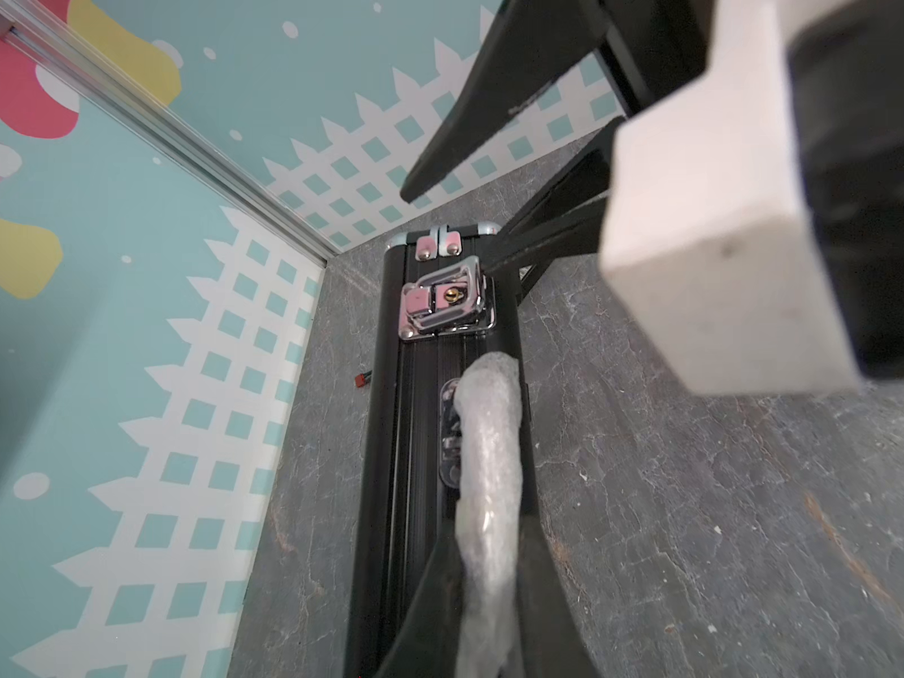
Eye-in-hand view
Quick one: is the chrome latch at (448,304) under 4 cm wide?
Yes.
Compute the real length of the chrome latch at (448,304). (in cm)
Somewhere around 3.8 cm.
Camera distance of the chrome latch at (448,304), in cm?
Its depth is about 15.1 cm.
